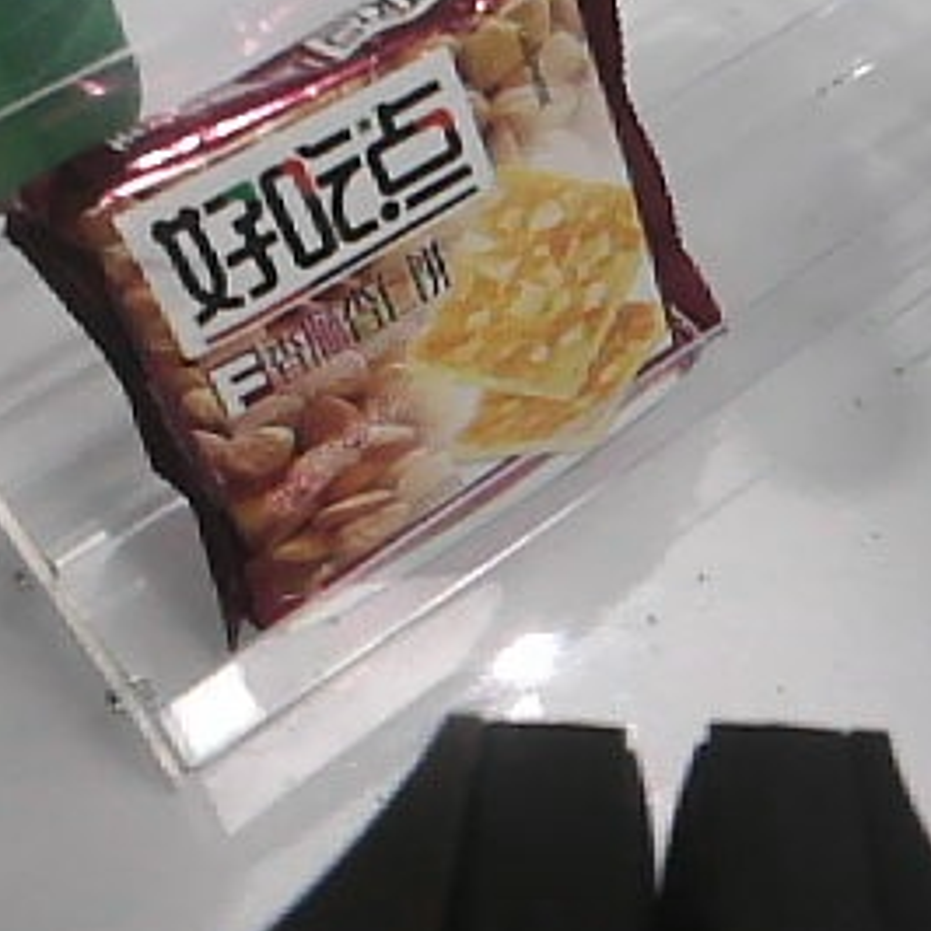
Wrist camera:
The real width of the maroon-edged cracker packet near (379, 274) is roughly 135 mm.
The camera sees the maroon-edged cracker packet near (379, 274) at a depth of 370 mm.
